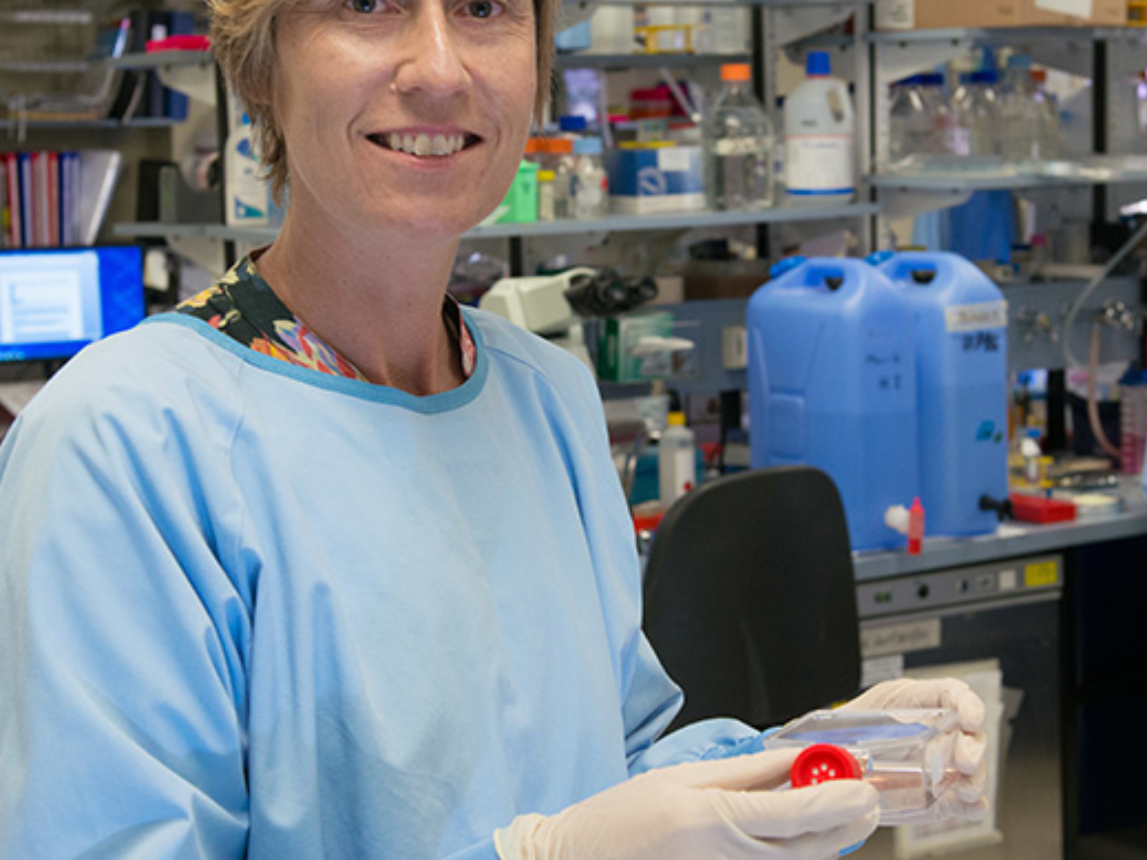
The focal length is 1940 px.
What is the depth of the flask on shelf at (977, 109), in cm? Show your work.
Opposite edges: (972, 70), (977, 160)
Real size ≈ 19.0 cm
Apparent size = sqrt((977 - 972)^2 + (160 - 70)^2) = 90 px
Distance from the camera = focal length * real size / apparent size = 1940 * 19.0 / 90 = 409.6 cm
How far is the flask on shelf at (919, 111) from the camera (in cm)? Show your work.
Opposite edges: (919, 73), (919, 160)
Real size ≈ 18.6 cm
Apparent size = 160 - 73 = 87 px
Distance from the camera = focal length * real size / apparent size = 1940 * 18.6 / 87 = 414.8 cm
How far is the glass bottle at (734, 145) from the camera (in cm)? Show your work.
Opposite edges: (734, 63), (742, 209)
Real size ≈ 28.6 cm
Apparent size = sqrt((742 - 734)^2 + (209 - 63)^2) = 146 px
Distance from the camera = focal length * real size / apparent size = 1940 * 28.6 / 146 = 380.0 cm
